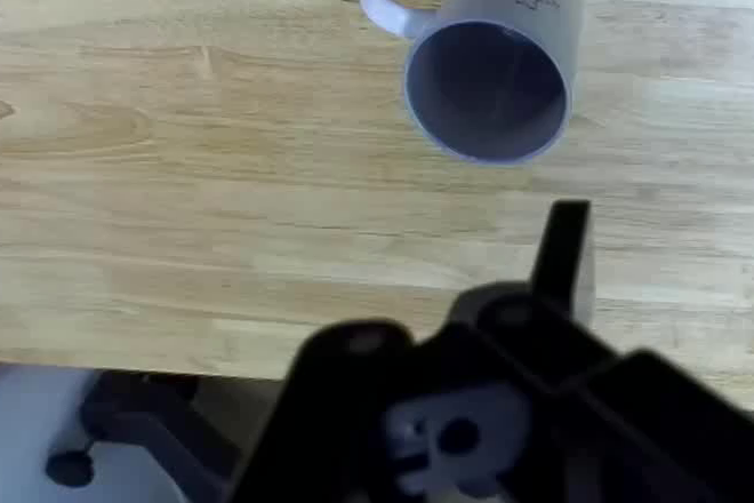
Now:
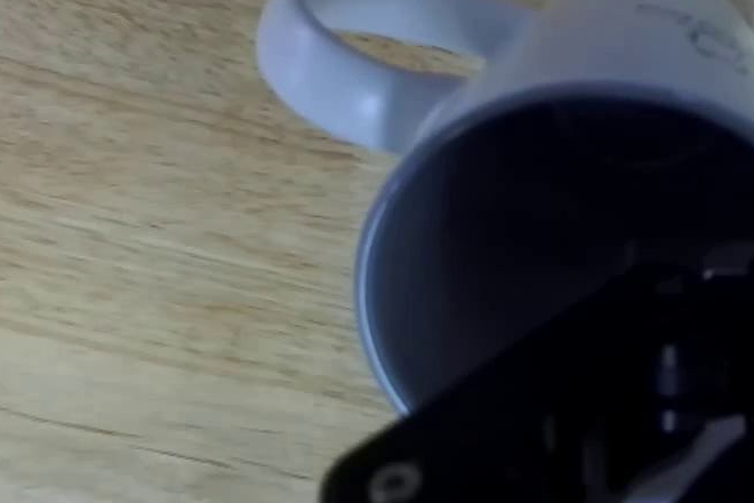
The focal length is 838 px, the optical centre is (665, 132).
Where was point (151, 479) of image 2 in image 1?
[367, 249]
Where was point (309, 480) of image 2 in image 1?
[439, 236]
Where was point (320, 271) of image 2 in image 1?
[417, 129]
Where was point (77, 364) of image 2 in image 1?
[319, 196]
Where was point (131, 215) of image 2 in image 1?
[326, 119]
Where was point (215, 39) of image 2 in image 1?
[342, 30]
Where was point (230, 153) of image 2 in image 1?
[362, 81]
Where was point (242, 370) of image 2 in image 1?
[395, 185]
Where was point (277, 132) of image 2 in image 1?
[380, 67]
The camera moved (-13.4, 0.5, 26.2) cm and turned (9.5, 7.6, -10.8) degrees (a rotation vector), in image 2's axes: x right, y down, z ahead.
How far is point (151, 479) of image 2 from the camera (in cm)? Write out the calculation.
In image 1: (367, 249)
Lens distortion: small
Without the rotation = (367, 249) rotated by (-9.5, -7.6, 10.8) degrees = (190, 331)
Shift in y = 331 - 479 = -148 px
Pixels from centre = 331 - 132 = 199 px
Depth = (focal length * move down - pixels from centre * move ahead) / shift = (838 * 0.5 - 199 * 26.2) / (-148) = (419 - 5213.8) / (-148) = -4794.8 / (-148) = 32.4 cm
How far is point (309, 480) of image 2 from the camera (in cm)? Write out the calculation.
In image 1: (439, 236)
Lens distortion: small
Without the rotation = (439, 236) rotated by (-9.5, -7.6, 10.8) degrees = (275, 330)
Shift in y = 330 - 480 = -150 px
Pixels from centre = 330 - 132 = 198 px
Depth = (focal length * move down - pixels from centre * move ahead) / shift = (838 * 0.5 - 198 * 26.2) / (-150) = (419 - 5187.6) / (-150) = -4768.6 / (-150) = 31.8 cm
